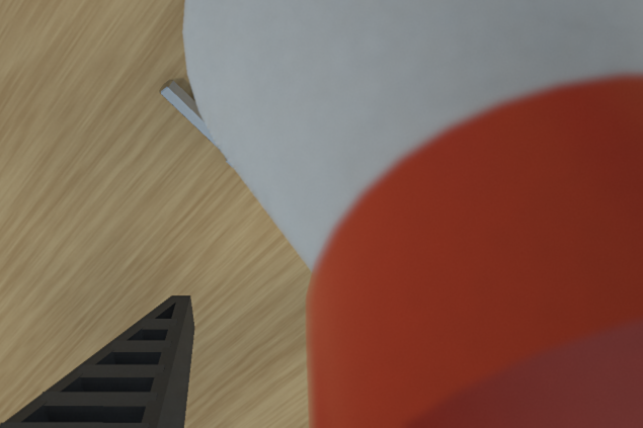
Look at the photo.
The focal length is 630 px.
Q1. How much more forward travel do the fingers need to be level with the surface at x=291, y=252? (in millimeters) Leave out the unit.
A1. 74

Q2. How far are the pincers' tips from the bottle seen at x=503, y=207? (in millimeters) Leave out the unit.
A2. 123

